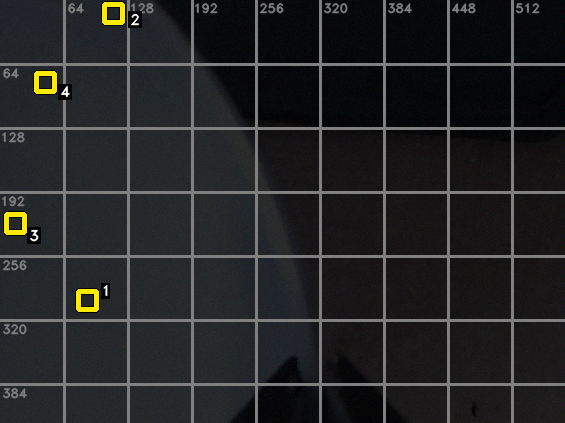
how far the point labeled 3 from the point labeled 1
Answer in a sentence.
The distance is about 26 millimetres.
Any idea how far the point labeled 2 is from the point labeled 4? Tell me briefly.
Around 27 millimetres, point to point.
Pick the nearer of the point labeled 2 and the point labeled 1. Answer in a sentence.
The point labeled 2 is nearer.
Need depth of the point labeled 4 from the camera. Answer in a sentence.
The depth is 164 millimetres.
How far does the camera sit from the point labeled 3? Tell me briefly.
Around 180 millimetres.
